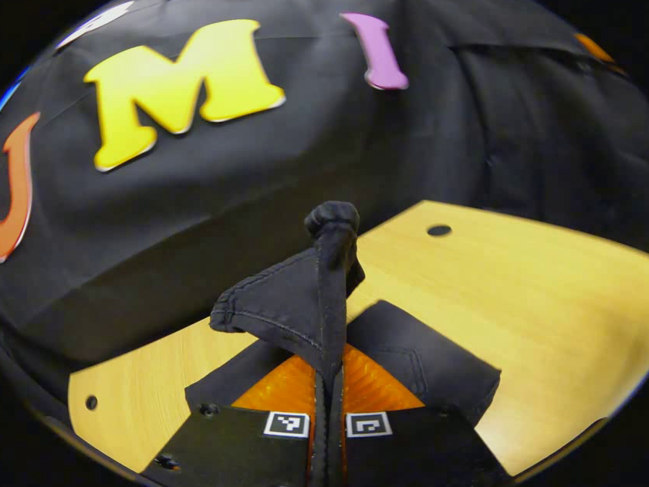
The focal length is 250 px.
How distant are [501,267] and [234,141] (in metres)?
0.586

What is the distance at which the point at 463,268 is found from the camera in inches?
17.86

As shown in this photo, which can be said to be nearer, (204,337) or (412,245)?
(204,337)

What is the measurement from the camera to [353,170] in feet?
1.469

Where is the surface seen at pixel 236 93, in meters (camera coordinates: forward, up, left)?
(0.323, 0.286, 0.150)

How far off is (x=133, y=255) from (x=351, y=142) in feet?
1.478

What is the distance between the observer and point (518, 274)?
15.72 inches

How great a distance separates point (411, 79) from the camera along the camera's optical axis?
16.40 inches

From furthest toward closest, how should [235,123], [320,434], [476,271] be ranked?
[476,271] > [235,123] > [320,434]

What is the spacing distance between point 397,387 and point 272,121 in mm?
417

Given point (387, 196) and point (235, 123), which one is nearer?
point (235, 123)

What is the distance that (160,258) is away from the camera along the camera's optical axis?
1.172ft

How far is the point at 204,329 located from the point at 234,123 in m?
0.431

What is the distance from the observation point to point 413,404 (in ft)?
0.235

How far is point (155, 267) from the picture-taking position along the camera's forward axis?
1.165 feet

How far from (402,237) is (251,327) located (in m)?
0.500

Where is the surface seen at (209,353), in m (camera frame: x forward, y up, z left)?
(0.354, -0.213, 0.200)

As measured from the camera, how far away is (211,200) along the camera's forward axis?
0.374 m

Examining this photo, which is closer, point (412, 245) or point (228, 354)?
point (228, 354)

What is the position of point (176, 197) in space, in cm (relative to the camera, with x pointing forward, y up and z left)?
(34.9, 8.7, 24.5)

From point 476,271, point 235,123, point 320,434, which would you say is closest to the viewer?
point 320,434

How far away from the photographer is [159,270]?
36.1 centimetres
